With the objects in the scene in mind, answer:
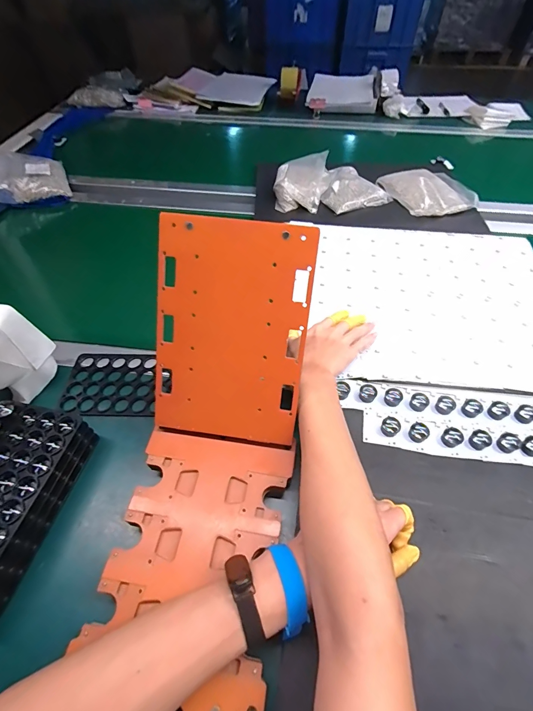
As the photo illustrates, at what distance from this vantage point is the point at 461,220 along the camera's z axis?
716 mm

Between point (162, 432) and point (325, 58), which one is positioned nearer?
point (162, 432)

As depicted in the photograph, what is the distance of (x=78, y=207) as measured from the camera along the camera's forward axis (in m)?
0.802

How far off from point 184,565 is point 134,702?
0.336 feet

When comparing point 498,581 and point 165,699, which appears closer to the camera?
point 165,699

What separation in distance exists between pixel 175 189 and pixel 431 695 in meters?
0.940

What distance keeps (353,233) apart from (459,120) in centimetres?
76.2

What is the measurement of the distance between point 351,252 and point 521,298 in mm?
296

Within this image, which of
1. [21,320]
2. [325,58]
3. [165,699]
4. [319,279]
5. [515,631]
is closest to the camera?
[165,699]

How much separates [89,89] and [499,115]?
4.174 feet

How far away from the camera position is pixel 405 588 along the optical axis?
13.56 inches

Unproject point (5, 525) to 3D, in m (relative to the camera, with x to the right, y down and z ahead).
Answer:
(-0.253, 0.164, 0.333)

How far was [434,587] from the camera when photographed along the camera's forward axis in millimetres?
343

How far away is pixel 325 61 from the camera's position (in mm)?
1875

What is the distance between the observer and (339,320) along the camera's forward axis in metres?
0.519

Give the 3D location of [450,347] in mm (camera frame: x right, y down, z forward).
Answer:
(277, -11, 518)

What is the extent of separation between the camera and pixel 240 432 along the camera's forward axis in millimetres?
395

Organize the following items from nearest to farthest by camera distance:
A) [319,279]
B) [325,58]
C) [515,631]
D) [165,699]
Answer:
1. [165,699]
2. [515,631]
3. [319,279]
4. [325,58]

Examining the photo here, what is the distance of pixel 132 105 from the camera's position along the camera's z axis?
3.723 feet

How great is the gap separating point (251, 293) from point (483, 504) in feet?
1.141

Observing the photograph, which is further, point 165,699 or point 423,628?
point 423,628

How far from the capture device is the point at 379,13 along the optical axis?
173.8cm

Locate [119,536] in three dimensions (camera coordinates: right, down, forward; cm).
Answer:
(-16.0, 19.7, 37.5)
